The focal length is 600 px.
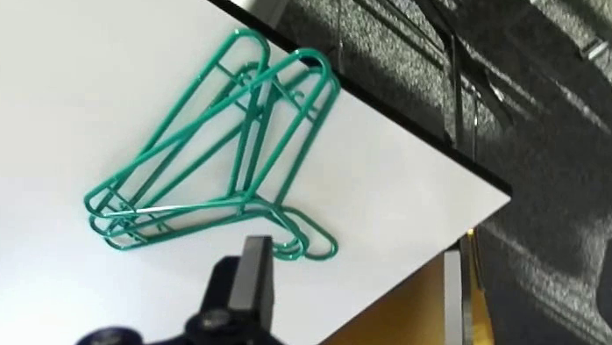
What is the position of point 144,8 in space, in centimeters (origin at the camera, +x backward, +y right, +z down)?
(-62.9, -16.8, -17.0)

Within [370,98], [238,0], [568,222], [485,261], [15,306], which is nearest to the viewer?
[370,98]

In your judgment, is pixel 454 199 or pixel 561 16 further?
pixel 561 16

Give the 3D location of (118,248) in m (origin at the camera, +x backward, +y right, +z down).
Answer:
(-0.898, -0.279, 0.114)

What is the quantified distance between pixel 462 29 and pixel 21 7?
1.00 m

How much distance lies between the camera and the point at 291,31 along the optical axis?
57.78 inches

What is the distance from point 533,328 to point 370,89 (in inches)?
42.68

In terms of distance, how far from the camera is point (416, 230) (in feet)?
2.54

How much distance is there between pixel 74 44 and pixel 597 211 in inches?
57.87

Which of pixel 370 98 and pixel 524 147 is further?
pixel 524 147

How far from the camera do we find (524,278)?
1.88m

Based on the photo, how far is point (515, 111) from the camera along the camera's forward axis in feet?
4.91

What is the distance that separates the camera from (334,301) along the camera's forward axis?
899 millimetres

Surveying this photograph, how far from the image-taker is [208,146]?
2.406 ft

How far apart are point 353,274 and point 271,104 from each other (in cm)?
30.3

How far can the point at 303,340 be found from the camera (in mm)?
974

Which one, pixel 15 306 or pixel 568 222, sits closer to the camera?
pixel 15 306

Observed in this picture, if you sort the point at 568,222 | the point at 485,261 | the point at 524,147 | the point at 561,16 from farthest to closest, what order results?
the point at 485,261, the point at 568,222, the point at 524,147, the point at 561,16

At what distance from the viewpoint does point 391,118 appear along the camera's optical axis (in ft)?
2.20

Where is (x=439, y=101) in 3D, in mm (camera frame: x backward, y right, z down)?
(-1516, 339, -179)

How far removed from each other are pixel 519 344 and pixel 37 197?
1778mm

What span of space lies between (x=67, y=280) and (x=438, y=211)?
60.9 centimetres

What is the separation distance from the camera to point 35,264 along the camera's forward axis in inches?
37.76
